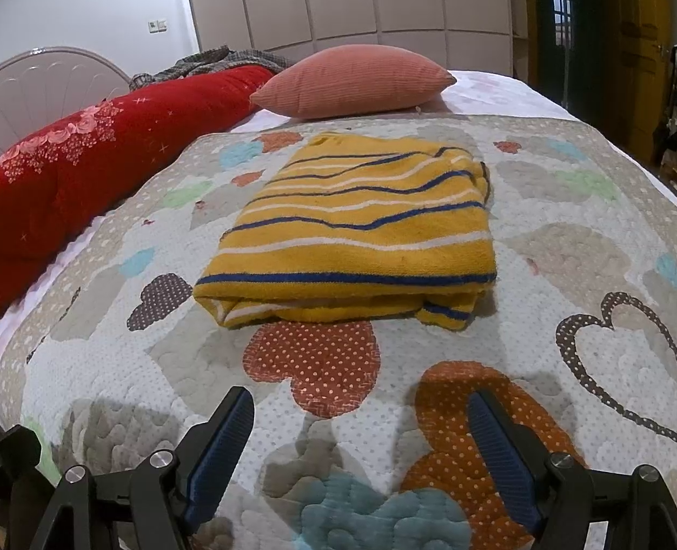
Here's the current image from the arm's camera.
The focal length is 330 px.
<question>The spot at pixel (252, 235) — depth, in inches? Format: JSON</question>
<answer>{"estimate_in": 8.5}</answer>
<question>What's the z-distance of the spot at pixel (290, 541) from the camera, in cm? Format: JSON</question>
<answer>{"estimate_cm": 12.4}</answer>
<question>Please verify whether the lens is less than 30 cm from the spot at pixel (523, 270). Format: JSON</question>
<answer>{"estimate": true}</answer>
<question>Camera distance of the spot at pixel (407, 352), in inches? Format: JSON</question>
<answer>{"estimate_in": 7.4}</answer>
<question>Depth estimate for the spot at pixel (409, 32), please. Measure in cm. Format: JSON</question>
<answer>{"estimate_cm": 166.8}</answer>
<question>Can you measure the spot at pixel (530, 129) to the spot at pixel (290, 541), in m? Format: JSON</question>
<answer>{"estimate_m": 0.648}</answer>
